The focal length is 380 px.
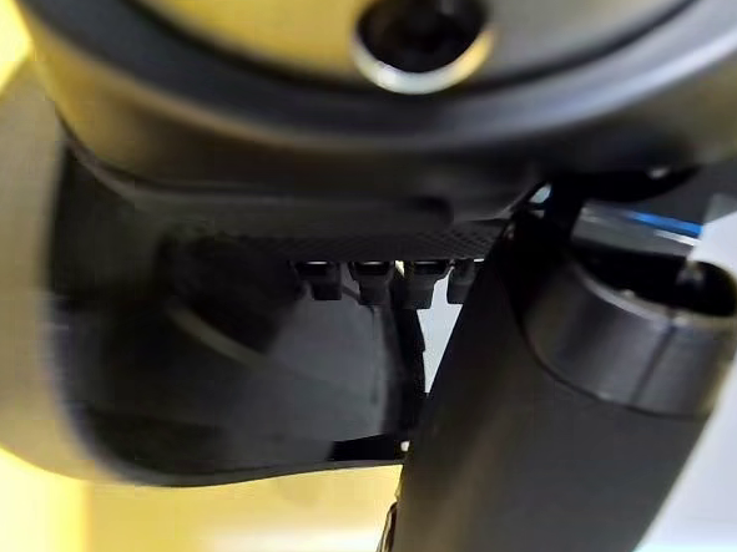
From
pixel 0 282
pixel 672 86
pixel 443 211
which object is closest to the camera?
pixel 672 86

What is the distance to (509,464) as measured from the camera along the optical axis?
0.183 feet

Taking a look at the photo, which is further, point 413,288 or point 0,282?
point 413,288

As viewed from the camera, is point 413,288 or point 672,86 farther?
point 413,288

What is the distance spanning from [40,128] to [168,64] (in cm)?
6.0

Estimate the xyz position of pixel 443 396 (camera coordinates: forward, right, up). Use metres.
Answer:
(0.066, 0.013, -0.022)

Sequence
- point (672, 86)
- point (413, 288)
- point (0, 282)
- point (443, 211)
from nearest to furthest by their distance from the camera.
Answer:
point (672, 86), point (443, 211), point (0, 282), point (413, 288)

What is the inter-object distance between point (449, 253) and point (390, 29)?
53mm

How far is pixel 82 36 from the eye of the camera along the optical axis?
46 millimetres

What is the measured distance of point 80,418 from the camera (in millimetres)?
94

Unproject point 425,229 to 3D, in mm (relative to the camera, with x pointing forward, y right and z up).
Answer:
(68, 10, 8)

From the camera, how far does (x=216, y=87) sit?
0.049m

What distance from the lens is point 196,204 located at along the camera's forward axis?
0.212 feet

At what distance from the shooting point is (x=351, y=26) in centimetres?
4.2

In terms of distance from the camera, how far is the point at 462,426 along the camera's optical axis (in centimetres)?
6.0

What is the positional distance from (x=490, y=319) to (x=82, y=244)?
0.323 feet

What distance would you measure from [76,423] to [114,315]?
0.028 meters

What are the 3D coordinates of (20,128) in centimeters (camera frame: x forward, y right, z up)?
(8.7, -7.5, 3.1)

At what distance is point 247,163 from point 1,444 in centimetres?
10.4

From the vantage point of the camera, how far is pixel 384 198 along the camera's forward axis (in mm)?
59

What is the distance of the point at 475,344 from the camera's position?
59 mm

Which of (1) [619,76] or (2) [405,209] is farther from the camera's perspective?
(2) [405,209]
